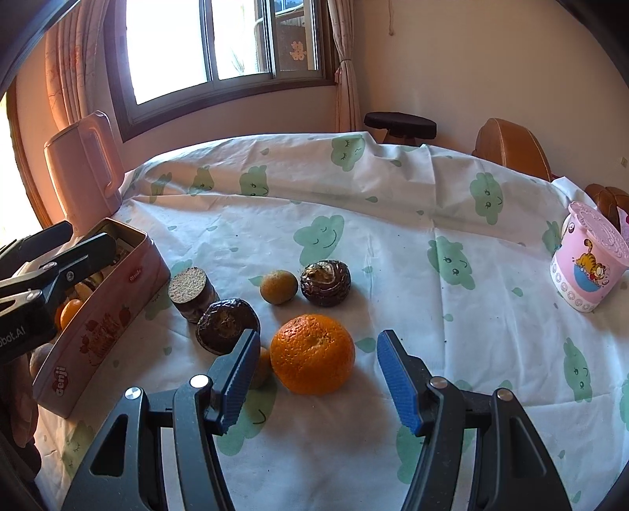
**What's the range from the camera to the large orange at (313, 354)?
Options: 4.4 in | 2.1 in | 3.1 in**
4.4 in

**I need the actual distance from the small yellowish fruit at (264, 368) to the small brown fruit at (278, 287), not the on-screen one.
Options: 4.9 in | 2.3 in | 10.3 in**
2.3 in

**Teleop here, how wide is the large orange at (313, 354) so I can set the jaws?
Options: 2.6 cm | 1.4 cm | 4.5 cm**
4.5 cm

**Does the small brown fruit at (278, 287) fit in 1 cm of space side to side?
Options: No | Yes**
No

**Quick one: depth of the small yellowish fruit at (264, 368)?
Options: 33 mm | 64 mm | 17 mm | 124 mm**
124 mm

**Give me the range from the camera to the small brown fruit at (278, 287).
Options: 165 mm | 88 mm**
165 mm

